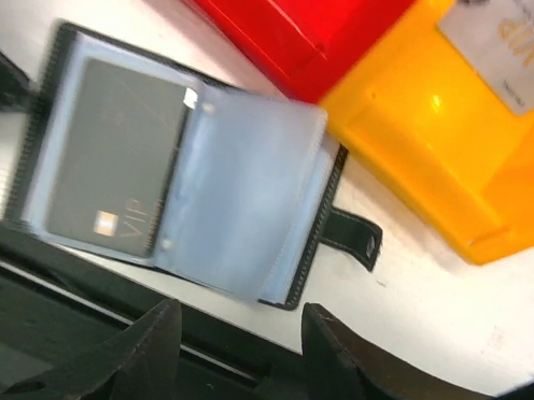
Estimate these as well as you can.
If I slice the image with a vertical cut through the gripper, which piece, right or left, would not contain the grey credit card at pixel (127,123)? right
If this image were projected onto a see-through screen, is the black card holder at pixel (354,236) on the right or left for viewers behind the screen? left
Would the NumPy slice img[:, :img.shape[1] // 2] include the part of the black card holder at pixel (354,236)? no
